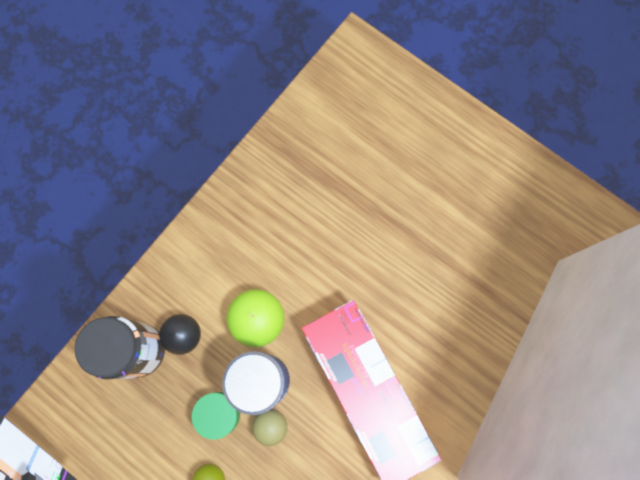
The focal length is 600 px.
What's the spatial distance between the can at pixel (255, 382) and the cylinder at pixel (214, 416)? Round it.
~11 centimeters.

Does the ball at pixel (180, 334) appear closer to the camera than the point at (187, 49) in this picture? (yes/no)
Yes.

i need the depth for the jar at pixel (118, 348)
Round it.
~64 centimeters.

How far is the can at pixel (255, 382) from where the picture was taken? Round it.
~64 centimeters.

How far is the point at (187, 49) to the jar at pixel (118, 348)? Round it.
~115 centimeters.

dist the point at (613, 404) to the ball at pixel (180, 334)? Round it.
~47 centimeters.

please estimate depth for the cylinder at pixel (214, 416)
Round it.
~71 centimeters.

which of the point at (613, 404) and the point at (385, 271) does the camera see from farther away
The point at (385, 271).

